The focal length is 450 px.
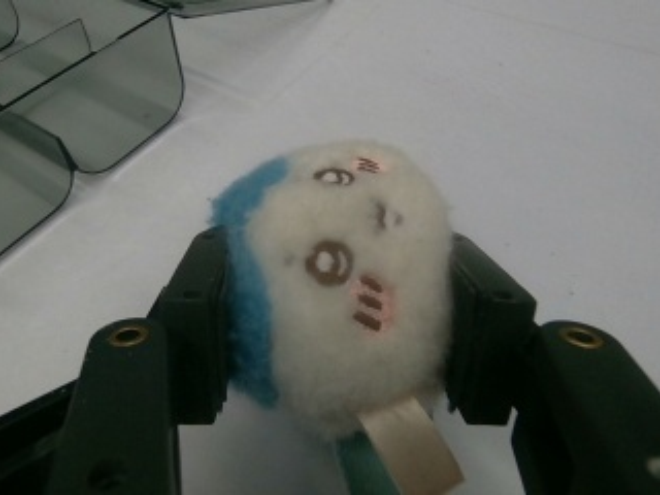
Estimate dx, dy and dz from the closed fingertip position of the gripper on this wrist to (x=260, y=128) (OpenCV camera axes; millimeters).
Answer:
(-29, -57, 78)

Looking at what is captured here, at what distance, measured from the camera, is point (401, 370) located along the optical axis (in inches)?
3.03

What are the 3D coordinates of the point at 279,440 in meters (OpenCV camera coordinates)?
(-0.014, 0.052, 0.119)

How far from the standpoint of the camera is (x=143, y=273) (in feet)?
0.47

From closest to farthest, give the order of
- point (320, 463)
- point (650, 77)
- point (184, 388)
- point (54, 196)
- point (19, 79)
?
point (184, 388) → point (320, 463) → point (54, 196) → point (19, 79) → point (650, 77)

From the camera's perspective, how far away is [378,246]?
0.08 metres

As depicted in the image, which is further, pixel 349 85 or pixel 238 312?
pixel 349 85

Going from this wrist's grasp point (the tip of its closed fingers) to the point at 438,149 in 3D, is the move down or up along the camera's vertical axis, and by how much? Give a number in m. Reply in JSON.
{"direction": "up", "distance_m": 0.046}

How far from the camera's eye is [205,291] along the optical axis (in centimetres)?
7.2

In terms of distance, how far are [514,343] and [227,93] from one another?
0.568 ft

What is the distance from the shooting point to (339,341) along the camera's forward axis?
3.00 inches

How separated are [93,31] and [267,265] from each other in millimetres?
186

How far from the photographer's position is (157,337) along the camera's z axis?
6.5 centimetres

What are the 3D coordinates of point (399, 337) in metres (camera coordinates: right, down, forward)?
(0.012, 0.015, 0.078)

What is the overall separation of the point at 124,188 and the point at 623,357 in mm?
161

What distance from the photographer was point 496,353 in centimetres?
7.5

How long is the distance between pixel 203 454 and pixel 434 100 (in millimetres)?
171

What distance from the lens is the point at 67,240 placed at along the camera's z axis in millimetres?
151

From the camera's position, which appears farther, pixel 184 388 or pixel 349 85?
pixel 349 85

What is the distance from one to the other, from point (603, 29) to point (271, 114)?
18.7 cm

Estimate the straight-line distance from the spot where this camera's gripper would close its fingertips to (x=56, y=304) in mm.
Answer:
90

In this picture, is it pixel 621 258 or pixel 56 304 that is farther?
pixel 621 258

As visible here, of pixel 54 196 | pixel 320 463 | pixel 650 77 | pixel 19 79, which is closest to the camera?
pixel 320 463

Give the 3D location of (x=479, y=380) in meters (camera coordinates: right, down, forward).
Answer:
(0.025, 0.022, 0.077)

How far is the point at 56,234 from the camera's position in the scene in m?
0.15

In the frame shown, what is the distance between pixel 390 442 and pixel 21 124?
14.3 centimetres

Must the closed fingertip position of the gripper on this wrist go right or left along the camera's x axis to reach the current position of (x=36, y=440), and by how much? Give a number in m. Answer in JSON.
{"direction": "left", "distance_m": 0.040}
